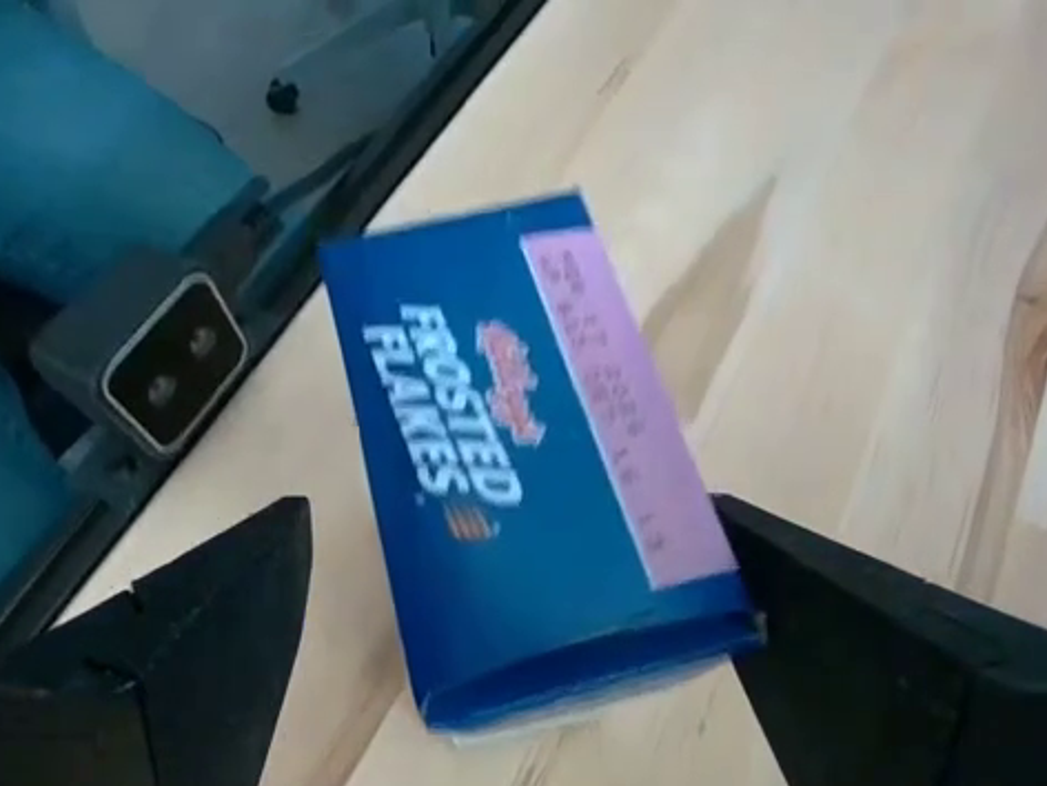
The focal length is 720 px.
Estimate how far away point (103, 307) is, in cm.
19.0
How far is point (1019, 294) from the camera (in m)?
0.247
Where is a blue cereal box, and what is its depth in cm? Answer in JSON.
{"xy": [531, 454], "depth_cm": 9.2}
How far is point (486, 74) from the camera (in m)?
0.304
